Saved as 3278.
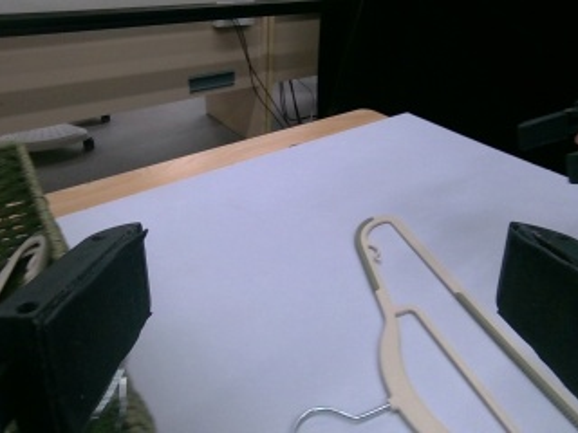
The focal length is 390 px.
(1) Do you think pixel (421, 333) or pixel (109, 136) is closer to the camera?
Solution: It's pixel (421, 333).
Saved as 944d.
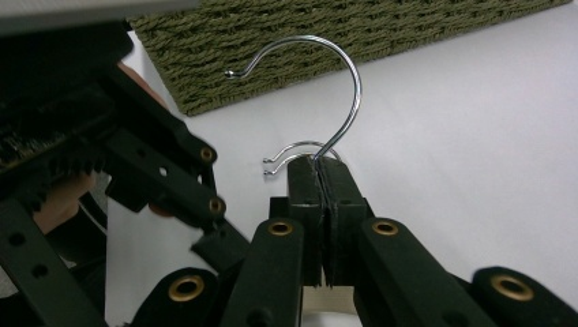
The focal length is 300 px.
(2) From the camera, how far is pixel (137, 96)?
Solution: Close to 11.5 centimeters.
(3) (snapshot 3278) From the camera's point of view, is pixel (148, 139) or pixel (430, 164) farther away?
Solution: Looks like pixel (148, 139).
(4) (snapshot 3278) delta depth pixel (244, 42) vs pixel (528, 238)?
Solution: Pixel (244, 42) is 149.2 centimeters farther back.
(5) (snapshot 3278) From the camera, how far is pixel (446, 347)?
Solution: Around 32.1 centimeters.
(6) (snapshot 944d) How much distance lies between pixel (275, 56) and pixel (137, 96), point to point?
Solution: The distance is about 12.6 centimeters.
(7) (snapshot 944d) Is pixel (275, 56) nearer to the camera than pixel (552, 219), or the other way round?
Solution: That would be pixel (552, 219).
